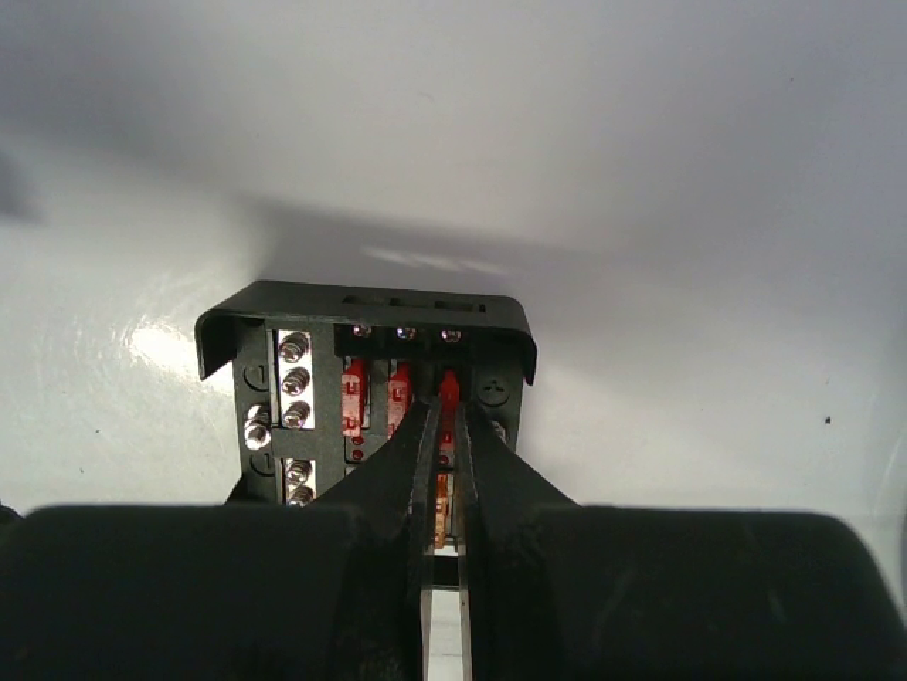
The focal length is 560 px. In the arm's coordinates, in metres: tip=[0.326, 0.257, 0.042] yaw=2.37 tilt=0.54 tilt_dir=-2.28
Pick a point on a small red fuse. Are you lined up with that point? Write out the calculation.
Small red fuse: pixel (355, 382)
Where the gripper would land: (443, 369)
Gap right in the picture ≈ -0.022 m
Gap up in the picture ≈ 0.007 m (as if seen from straight overhead; perspective puts the point's pixel below the landing spot)
Picture right, in the arm's axes = (cos(yaw), sin(yaw)) = (cos(2.37), sin(2.37)) = (-0.717, 0.697)
Picture up, in the arm's axes = (-sin(yaw), cos(yaw)) = (-0.697, -0.717)
Move = gap right × picture right + gap up × picture up = -0.022 × (-0.717, 0.697) + 0.007 × (-0.697, -0.717) = (0.011, -0.020) m
New position = tip + move = (0.326, 0.257) + (0.011, -0.020) = (0.337, 0.237) m
Length of the move = √(0.011² + (-0.020)²) = 0.023 m
Lined up (within 0.02 m)? 0.023 ≥ 0.02, so no
